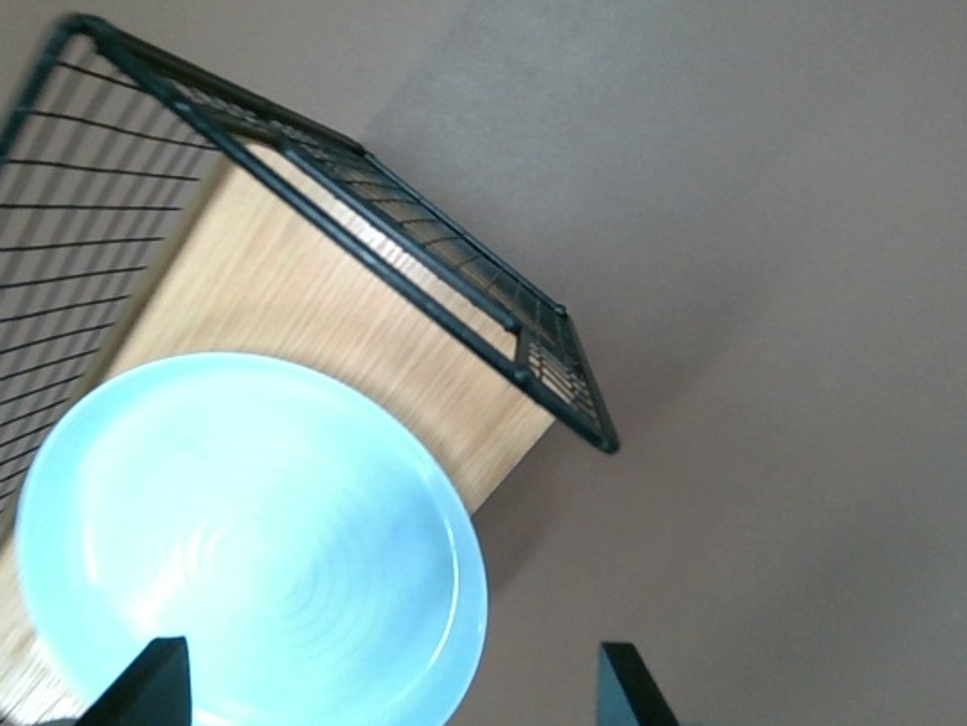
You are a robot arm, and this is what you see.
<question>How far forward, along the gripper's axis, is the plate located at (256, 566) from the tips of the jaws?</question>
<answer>10.7 cm.</answer>
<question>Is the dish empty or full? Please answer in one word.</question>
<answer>Empty</answer>
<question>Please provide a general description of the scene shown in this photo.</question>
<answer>A round, glossy, pale blue dish lies over a light wooden surface bordered by black wire mesh. The surrounding background is a plain greyish brown. Two dark gripper tips are visible along the bottom edge of the photo.</answer>
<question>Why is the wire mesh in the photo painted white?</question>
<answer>The wire mesh is not white; it is black or very dark in colour.</answer>
